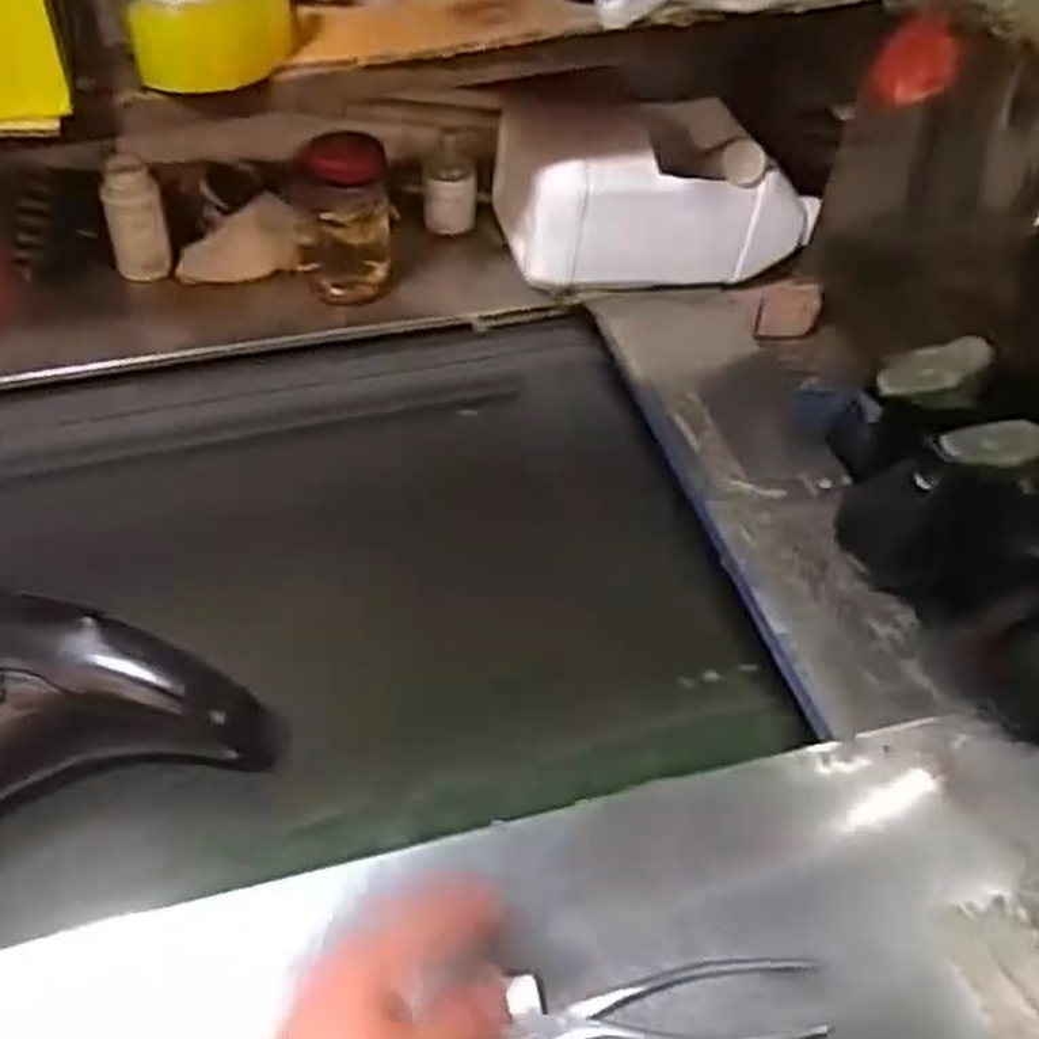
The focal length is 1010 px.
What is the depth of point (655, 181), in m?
0.90
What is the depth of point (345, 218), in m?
0.87
